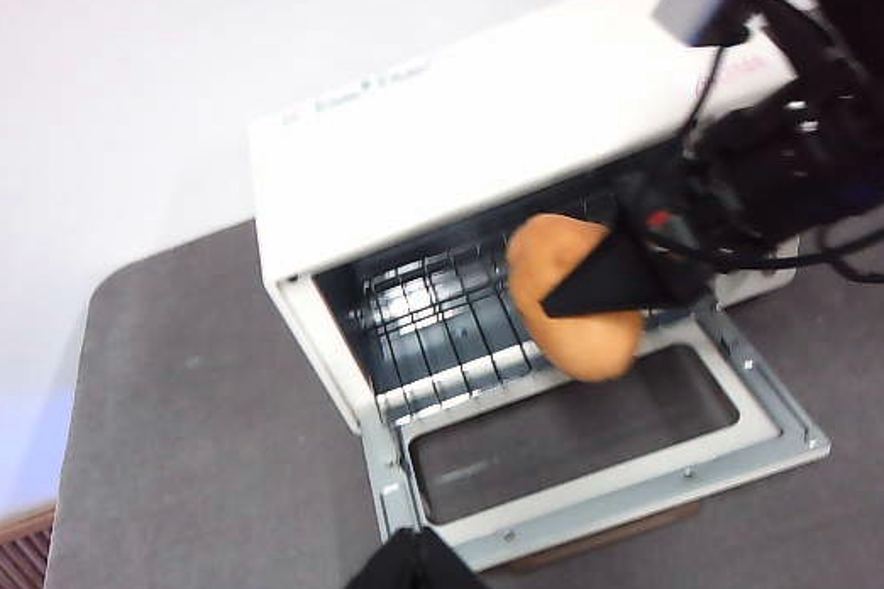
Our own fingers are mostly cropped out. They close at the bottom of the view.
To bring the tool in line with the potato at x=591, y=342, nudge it right.
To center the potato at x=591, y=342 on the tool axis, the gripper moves 0.11 m right and 0.06 m down.
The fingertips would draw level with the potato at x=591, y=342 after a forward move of 0.36 m.
